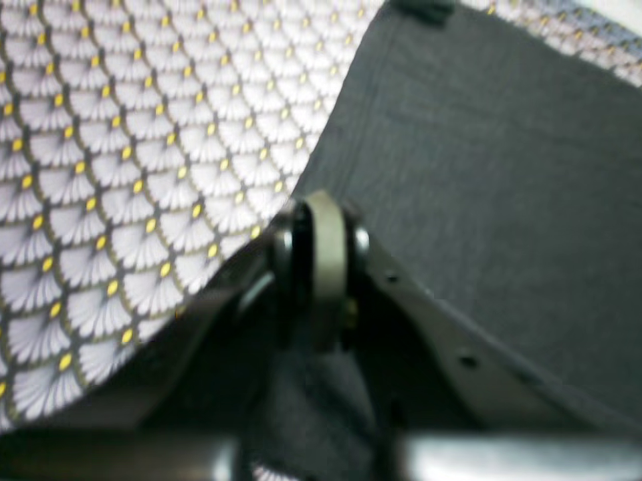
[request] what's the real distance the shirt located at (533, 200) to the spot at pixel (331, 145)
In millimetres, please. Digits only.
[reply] 162
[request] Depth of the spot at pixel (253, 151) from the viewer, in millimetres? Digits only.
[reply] 254
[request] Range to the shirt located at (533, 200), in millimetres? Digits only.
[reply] 285
